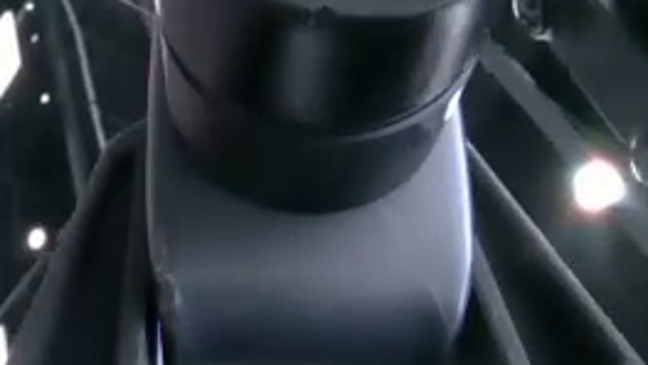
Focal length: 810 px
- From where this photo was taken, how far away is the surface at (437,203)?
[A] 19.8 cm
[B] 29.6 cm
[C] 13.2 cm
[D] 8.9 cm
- D
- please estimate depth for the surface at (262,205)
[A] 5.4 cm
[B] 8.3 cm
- B
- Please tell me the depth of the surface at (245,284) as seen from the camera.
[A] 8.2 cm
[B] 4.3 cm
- A
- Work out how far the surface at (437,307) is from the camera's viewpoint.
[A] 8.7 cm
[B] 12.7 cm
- A
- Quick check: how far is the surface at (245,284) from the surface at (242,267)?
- 0.2 cm
